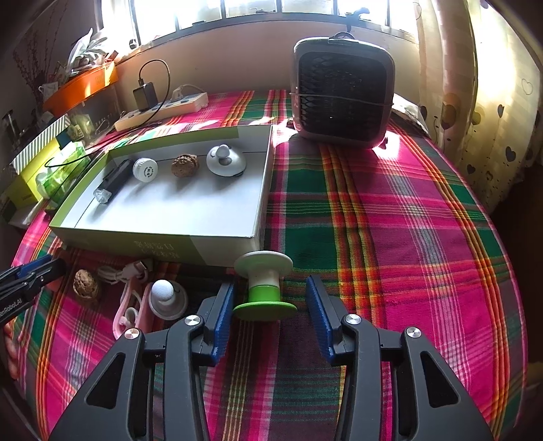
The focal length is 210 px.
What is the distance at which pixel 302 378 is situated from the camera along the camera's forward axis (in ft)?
0.30

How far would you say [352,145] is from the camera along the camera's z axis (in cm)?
21.9

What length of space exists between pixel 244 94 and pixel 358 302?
0.48 metres

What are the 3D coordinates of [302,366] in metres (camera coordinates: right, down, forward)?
(0.018, 0.077, 0.096)

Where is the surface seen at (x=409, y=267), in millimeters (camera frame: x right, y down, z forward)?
(103, 29, 127)

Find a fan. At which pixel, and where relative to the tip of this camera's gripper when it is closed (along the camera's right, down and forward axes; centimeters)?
[343, 95], offset (7.5, -17.4, 4.8)

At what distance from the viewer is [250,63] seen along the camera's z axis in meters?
0.41

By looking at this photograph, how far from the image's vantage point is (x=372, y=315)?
0.360ft

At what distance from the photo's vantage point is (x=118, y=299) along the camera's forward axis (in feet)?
0.40

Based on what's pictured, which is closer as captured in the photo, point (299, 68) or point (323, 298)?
point (323, 298)

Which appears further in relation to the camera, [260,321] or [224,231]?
[224,231]

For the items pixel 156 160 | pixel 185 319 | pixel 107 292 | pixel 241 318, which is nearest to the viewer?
pixel 185 319

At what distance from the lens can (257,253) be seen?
0.343ft

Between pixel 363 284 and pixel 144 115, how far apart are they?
0.51 m

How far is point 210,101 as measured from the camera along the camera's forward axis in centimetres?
40.8

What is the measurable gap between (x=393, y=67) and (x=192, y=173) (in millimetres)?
244

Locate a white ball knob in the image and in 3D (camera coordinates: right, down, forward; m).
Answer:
[166, 297], at (-0.055, 0.037, 0.097)

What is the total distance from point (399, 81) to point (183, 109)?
0.54 metres

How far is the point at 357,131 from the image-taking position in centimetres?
20.1
